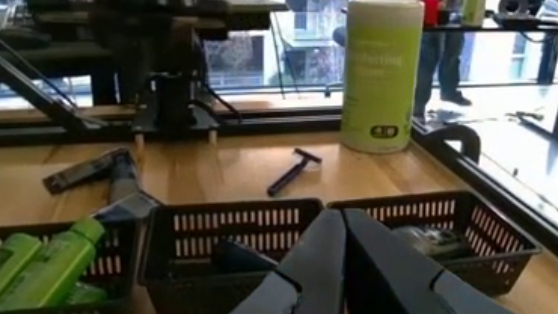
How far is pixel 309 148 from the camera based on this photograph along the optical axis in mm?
714

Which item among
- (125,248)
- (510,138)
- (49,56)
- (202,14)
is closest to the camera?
(125,248)

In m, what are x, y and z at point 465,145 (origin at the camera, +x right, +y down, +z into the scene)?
(0.272, -0.017, 0.702)

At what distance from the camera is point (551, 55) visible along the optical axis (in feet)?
13.019

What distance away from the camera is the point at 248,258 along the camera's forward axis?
40.4 centimetres

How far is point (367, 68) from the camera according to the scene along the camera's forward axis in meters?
0.658

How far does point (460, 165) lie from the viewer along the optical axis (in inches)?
25.28

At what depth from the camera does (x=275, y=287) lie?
69 millimetres

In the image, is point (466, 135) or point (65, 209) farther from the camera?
point (466, 135)

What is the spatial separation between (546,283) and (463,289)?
42.9 centimetres

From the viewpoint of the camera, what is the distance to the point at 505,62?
12.868ft

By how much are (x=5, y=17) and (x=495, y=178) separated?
1.131 m

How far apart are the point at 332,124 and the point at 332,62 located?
2998 millimetres

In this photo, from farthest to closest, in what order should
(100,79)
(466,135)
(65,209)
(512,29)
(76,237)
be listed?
(512,29) → (100,79) → (466,135) → (65,209) → (76,237)

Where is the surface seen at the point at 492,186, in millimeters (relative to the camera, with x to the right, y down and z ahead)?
(255, 35, 574)

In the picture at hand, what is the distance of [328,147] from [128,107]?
37.2 centimetres

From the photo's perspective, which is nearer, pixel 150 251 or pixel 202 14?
pixel 150 251

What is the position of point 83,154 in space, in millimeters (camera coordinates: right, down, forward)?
(-267, -4, 682)

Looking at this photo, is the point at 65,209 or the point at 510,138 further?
the point at 510,138

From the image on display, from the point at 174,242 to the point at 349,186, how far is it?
24.5cm

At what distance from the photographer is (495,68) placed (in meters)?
3.920

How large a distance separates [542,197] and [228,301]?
2440 millimetres

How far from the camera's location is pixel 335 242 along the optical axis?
86mm
